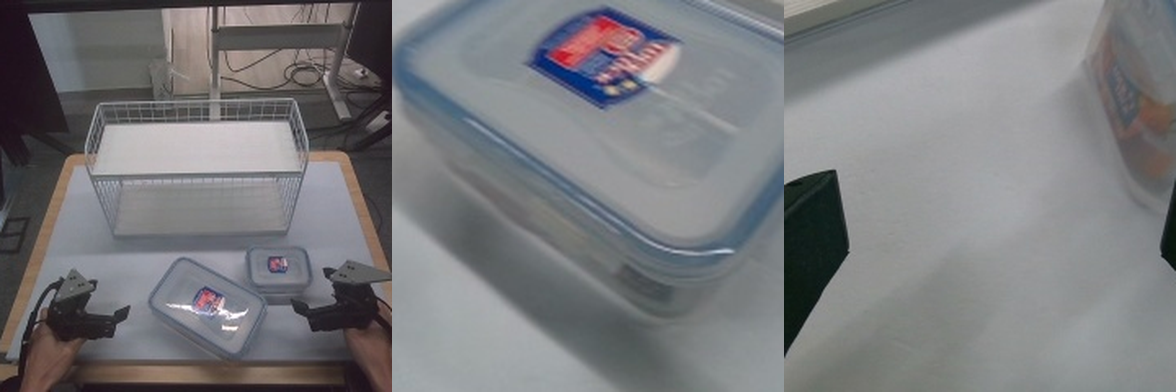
Estimate depth: the point at (528, 260).
[A] 17 cm
[B] 2 cm
[C] 4 cm
[D] 8 cm
A

Estimate depth: the point at (678, 272).
[A] 2 cm
[B] 11 cm
[C] 7 cm
[D] 4 cm
B

Estimate depth: the point at (534, 353).
[A] 1 cm
[B] 3 cm
[C] 15 cm
[D] 7 cm
C

Estimate depth: the point at (525, 108).
[A] 20 cm
[B] 14 cm
[C] 29 cm
B

Estimate depth: the point at (397, 124).
[A] 81 cm
[B] 41 cm
[C] 21 cm
[D] 161 cm
C

Estimate depth: the point at (592, 356).
[A] 15 cm
[B] 31 cm
A

What's the distance from my viewpoint to the point at (560, 15)?
[A] 23 cm
[B] 16 cm
[C] 33 cm
B

